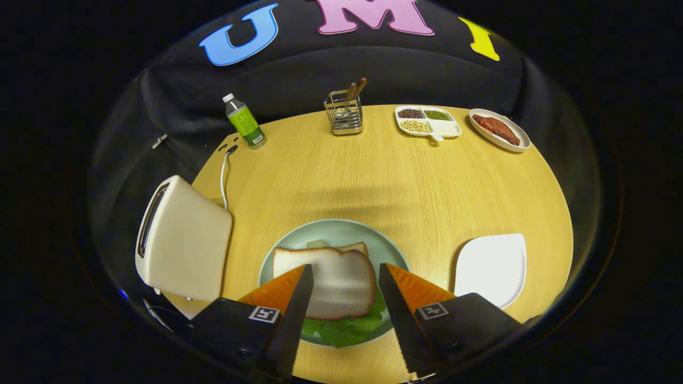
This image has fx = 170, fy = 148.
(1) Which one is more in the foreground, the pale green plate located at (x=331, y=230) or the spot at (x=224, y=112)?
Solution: the pale green plate located at (x=331, y=230)
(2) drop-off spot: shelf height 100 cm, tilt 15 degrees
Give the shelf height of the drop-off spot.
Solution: 100 cm
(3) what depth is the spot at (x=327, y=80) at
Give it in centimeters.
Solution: ~45.6 centimeters
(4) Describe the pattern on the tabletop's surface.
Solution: Light wood grain
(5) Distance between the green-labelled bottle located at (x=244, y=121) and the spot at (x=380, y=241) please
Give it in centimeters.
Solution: ~48.3 centimeters
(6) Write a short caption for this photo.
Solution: Gripper reaching for a sandwich
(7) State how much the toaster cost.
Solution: I can't tell the toaster's price from a photo.
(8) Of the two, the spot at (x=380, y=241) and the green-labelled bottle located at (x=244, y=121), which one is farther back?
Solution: the green-labelled bottle located at (x=244, y=121)
